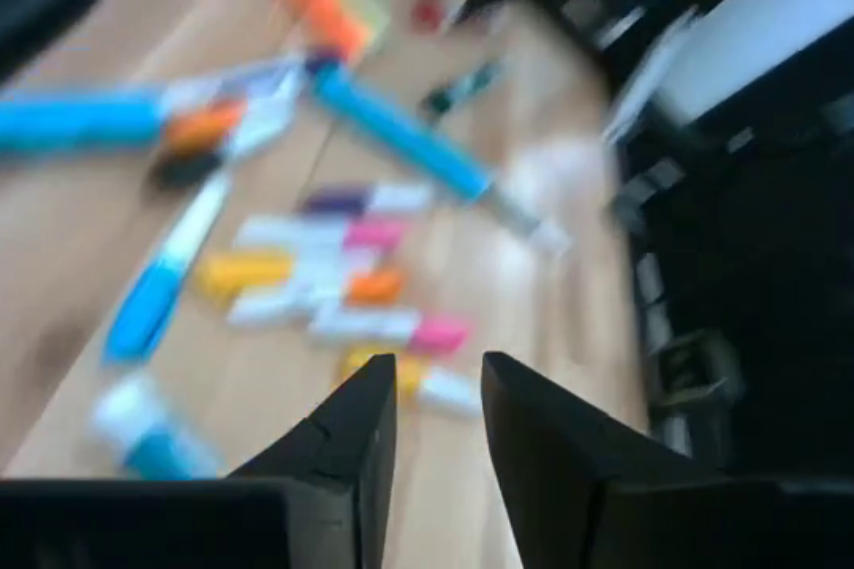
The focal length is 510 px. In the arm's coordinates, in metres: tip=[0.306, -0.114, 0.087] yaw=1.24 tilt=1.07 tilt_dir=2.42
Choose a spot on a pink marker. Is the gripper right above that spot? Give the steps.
Pink marker: at (399, 326)
Going straight down, the gripper lands at: (259, 479)
Offset right in the picture ≈ 0.052 m
Offset up in the picture ≈ 0.074 m
Picture right, in the arm's axes = (cos(yaw), sin(yaw)) = (cos(1.24), sin(1.24)) = (0.325, 0.946)
Picture up, in the arm's axes = (-sin(yaw), cos(yaw)) = (-0.946, 0.325)
Move = offset right · picture right + offset up · picture up = 0.052 · (0.325, 0.946) + 0.074 · (-0.946, 0.325) = (-0.053, 0.073) m
Target = tip + move = (0.306, -0.114) + (-0.053, 0.073) = (0.253, -0.041) m
Length of the move = √((-0.053)² + 0.073²) = 0.090 m
Lined up (within 0.02 m)? 0.090 ≥ 0.02, so no
